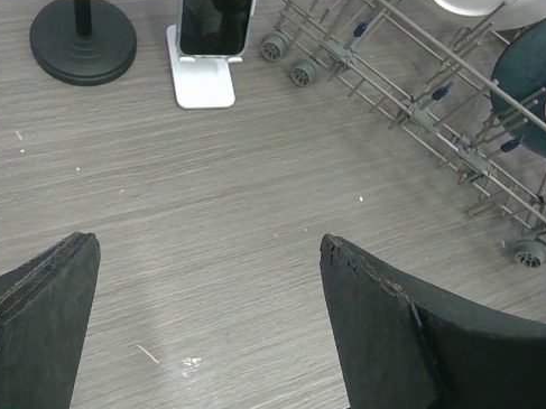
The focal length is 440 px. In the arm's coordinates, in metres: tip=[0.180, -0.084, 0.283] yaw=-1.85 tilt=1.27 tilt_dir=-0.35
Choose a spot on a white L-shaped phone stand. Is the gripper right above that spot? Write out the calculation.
White L-shaped phone stand: pixel (201, 78)
Where the gripper would land: (147, 319)
Offset right in the picture ≈ 0.045 m
Offset up in the picture ≈ 0.258 m
Picture right, in the arm's axes = (cos(yaw), sin(yaw)) = (cos(-1.85), sin(-1.85)) = (-0.276, -0.961)
Picture up, in the arm's axes = (-sin(yaw), cos(yaw)) = (0.961, -0.276)
Move = offset right * picture right + offset up * picture up = 0.045 * (-0.276, -0.961) + 0.258 * (0.961, -0.276) = (0.236, -0.114) m
Goal = tip + move = (0.180, -0.084) + (0.236, -0.114) = (0.416, -0.198) m
Distance to move = sqrt(0.236^2 + (-0.114)^2) = 0.262 m
Lined up (within 0.02 m)? 0.262 >= 0.02, so no
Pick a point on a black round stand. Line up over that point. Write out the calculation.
Black round stand: pixel (84, 42)
Where the gripper would land: (147, 319)
Offset right in the picture ≈ -0.083 m
Offset up in the picture ≈ 0.278 m
Picture right, in the arm's axes = (cos(yaw), sin(yaw)) = (cos(-1.85), sin(-1.85)) = (-0.276, -0.961)
Picture up, in the arm's axes = (-sin(yaw), cos(yaw)) = (0.961, -0.276)
Move = offset right * picture right + offset up * picture up = -0.083 * (-0.276, -0.961) + 0.278 * (0.961, -0.276) = (0.290, 0.003) m
Goal = tip + move = (0.180, -0.084) + (0.290, 0.003) = (0.470, -0.081) m
Distance to move = sqrt(0.290^2 + 0.003^2) = 0.290 m
Lined up before moving (within 0.02 m)? 0.290 >= 0.02, so no
